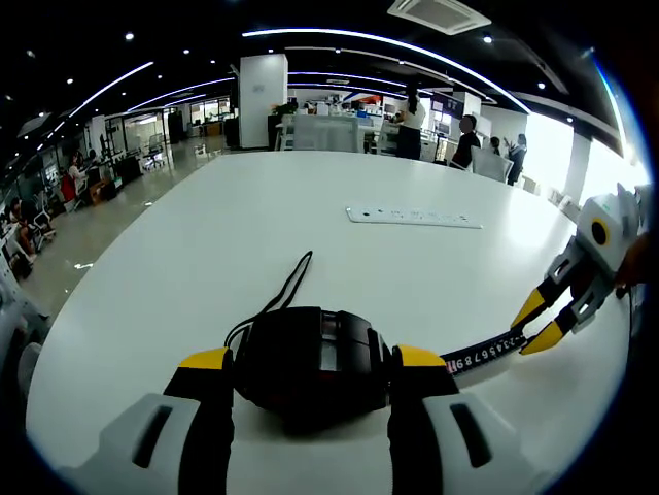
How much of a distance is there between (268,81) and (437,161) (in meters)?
4.082

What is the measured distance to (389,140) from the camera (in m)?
2.694

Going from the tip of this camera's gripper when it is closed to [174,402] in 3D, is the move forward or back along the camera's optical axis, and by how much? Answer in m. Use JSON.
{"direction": "back", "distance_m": 0.070}

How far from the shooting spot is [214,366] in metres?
0.077

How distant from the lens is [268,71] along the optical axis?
368.7 centimetres

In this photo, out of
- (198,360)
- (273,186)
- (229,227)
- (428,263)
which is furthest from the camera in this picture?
(273,186)

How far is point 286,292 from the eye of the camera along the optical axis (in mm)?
219

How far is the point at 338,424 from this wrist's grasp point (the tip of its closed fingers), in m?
0.064

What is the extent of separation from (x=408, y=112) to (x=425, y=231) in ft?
8.965

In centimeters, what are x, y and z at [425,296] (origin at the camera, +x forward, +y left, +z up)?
(22.0, -11.7, -5.1)

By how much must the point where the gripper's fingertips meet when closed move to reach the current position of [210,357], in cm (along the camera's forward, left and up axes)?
(-3.2, 5.6, 0.8)

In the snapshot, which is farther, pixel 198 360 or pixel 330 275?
pixel 330 275

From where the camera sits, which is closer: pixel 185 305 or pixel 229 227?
pixel 185 305

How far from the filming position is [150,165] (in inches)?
141.46

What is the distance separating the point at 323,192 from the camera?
445 millimetres

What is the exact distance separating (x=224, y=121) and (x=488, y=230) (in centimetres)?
605.1

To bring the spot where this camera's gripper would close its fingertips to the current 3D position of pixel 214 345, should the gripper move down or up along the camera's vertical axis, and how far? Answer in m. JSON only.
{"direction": "down", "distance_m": 0.024}

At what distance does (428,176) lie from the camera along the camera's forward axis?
652 millimetres

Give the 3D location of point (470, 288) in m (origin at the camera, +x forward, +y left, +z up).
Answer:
(0.229, -0.192, -0.048)

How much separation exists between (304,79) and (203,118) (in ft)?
10.208

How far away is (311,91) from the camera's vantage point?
5.035 metres

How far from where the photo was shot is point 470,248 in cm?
30.6

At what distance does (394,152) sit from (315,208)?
9.447 feet

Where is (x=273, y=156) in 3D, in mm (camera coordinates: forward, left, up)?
(746, 178, 353)

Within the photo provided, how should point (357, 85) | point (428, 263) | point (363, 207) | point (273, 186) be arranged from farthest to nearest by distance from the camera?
point (357, 85), point (273, 186), point (363, 207), point (428, 263)

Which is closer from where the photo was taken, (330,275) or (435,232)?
(330,275)

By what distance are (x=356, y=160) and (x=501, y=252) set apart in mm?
577
